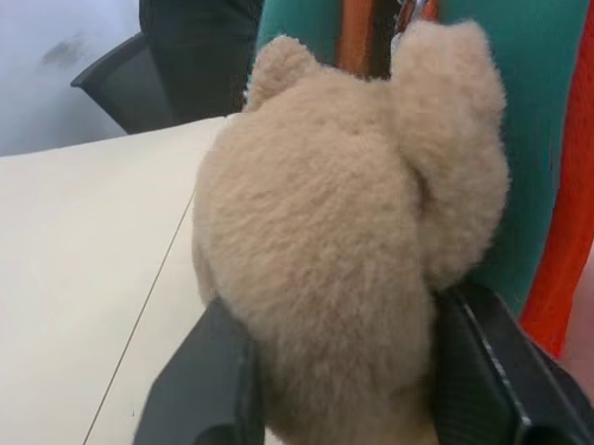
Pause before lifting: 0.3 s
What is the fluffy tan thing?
A plush toy
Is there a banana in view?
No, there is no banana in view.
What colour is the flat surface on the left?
Cream or off-white
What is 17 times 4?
17 times 4 is 68.
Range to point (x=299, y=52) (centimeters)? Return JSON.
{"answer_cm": 9.9}
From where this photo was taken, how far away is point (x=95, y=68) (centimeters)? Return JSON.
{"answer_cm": 87.6}
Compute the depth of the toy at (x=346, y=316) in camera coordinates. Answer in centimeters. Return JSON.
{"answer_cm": 6.9}
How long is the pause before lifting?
The pause before lifting is 0.3 s.
